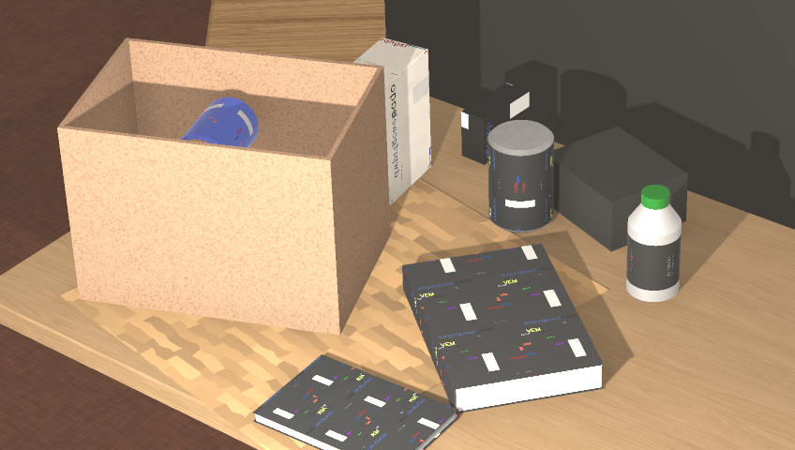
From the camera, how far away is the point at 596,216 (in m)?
2.653

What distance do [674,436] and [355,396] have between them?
0.326 metres

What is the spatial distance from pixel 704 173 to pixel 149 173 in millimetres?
750

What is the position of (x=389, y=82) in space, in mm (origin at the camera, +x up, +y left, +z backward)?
(160, 9, -2663)

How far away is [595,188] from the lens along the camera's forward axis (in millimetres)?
2643

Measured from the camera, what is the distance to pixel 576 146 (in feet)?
8.923

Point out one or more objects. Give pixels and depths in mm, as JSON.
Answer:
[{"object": "book", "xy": [501, 328], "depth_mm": 2480}, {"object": "bottle", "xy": [653, 247], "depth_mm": 2530}]

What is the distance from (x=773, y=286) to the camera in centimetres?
258.7

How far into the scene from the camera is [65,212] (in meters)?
4.225

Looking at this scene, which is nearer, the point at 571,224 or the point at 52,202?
the point at 571,224

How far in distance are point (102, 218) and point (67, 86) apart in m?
2.110

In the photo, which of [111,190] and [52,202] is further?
[52,202]

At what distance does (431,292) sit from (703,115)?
0.493m

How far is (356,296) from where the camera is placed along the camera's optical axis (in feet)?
8.468

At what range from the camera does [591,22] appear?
288.9 cm

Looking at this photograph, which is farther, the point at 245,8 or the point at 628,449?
the point at 245,8

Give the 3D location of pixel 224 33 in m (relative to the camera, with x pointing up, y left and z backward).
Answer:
(0.308, 0.278, -3.803)

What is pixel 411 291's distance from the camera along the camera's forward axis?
2.554 meters
